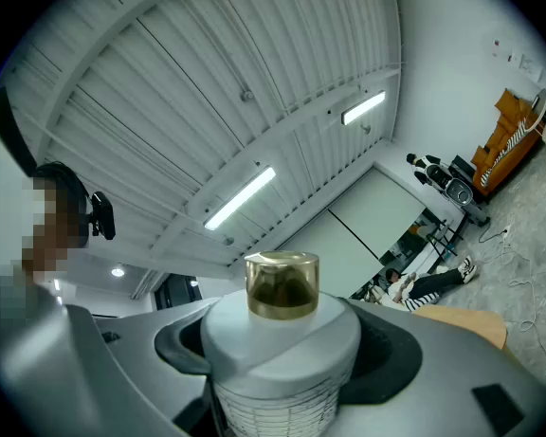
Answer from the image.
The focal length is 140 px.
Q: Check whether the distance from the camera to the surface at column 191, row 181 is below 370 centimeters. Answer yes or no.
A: yes
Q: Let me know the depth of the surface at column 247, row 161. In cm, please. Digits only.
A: 173.9
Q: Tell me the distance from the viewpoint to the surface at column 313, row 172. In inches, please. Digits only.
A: 106.1
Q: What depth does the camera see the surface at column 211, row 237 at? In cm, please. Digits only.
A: 252.4
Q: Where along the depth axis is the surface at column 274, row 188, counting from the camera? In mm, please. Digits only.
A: 2484
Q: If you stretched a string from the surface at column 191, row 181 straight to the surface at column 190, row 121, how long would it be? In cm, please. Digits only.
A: 70.6
